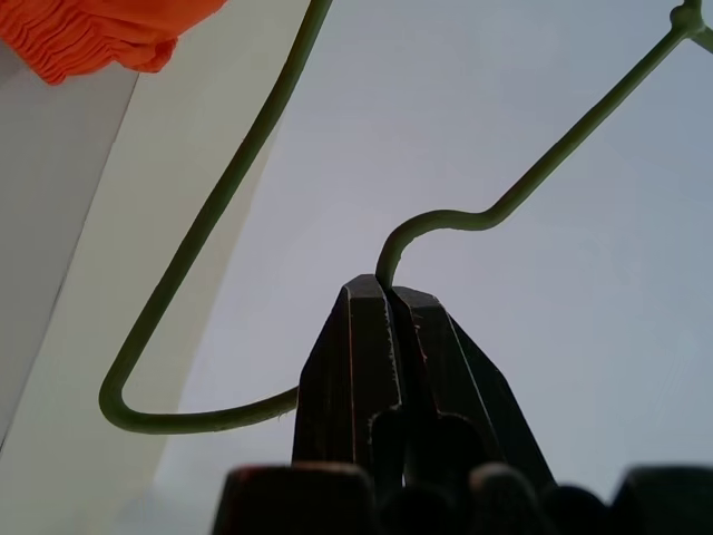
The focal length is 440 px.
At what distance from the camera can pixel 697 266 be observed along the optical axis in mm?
534

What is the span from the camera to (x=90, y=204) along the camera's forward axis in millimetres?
295

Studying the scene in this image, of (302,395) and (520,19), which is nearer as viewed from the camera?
(302,395)

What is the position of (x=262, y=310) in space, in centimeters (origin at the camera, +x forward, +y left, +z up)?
(60.4, 12.1, -5.9)

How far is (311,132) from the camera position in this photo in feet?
1.851

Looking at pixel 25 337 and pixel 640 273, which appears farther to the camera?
pixel 640 273

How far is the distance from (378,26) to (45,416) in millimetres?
535

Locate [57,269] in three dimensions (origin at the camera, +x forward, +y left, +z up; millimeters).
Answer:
(289, 195, -1)

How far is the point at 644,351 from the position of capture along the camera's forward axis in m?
0.557

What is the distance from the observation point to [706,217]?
523 mm

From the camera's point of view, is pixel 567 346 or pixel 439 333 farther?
pixel 567 346

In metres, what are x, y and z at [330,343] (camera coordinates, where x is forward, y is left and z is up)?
(0.072, 0.003, -0.012)

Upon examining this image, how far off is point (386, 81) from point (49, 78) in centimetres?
41.9

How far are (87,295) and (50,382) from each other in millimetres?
71

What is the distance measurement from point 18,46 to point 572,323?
586 millimetres

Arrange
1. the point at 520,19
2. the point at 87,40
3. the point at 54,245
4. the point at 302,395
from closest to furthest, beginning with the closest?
the point at 302,395 → the point at 87,40 → the point at 54,245 → the point at 520,19

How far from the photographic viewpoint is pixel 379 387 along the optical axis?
2.42 inches

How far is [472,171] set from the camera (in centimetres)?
55.2

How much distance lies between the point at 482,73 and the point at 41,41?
1.569 feet

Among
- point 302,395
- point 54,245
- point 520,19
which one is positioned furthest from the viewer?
point 520,19

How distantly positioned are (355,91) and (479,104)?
15.4 centimetres

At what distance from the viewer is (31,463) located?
0.347 m

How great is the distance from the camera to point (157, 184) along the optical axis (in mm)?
359
